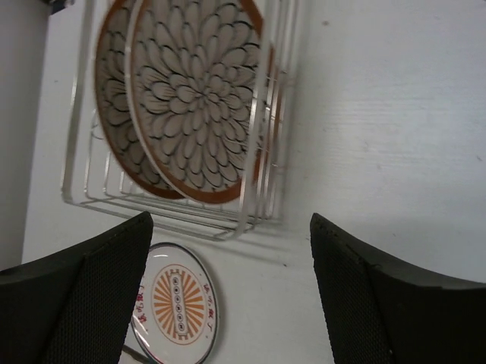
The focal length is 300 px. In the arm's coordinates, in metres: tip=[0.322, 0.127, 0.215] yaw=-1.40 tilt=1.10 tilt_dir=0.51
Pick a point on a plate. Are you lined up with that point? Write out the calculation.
Plate: pixel (115, 119)
Spot straight below the gripper: (339, 220)
Error right in the image ≈ -0.141 m
Error up in the image ≈ 0.084 m
Image right, in the arm's axes = (cos(yaw), sin(yaw)) = (cos(-1.40), sin(-1.40)) = (0.170, -0.985)
Image up, in the arm's axes = (-sin(yaw), cos(yaw)) = (0.985, 0.170)
Move = error right × image right + error up × image up = -0.141 × (0.170, -0.985) + 0.084 × (0.985, 0.170) = (0.059, 0.153) m
New position = tip + move = (0.322, 0.127) + (0.059, 0.153) = (0.381, 0.280) m
Length of the move = √(0.059² + 0.153²) = 0.164 m
Lined up (within 0.02 m)? 0.164 ≥ 0.02, so no
